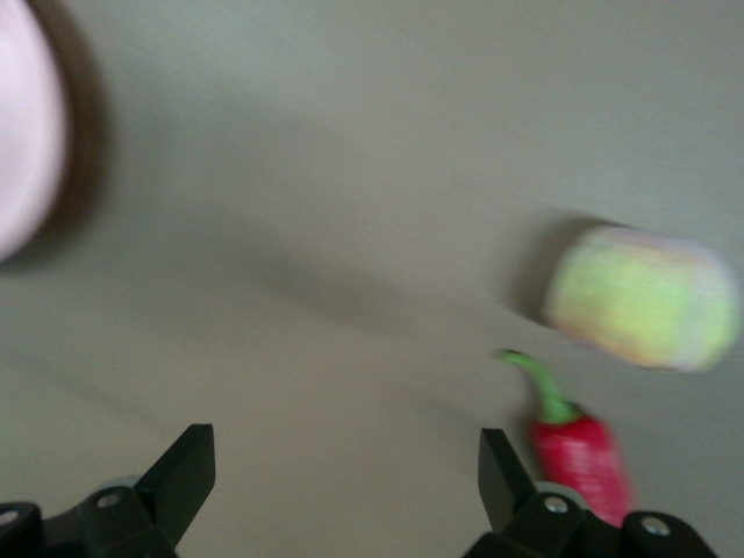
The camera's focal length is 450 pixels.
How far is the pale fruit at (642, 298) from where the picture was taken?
~189 millimetres
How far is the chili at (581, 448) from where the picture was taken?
~246 millimetres
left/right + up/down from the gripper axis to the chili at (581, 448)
124 millimetres to the right, 35 millimetres down
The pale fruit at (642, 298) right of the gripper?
yes
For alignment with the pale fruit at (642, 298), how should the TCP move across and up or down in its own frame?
123 millimetres to the right, 54 millimetres up
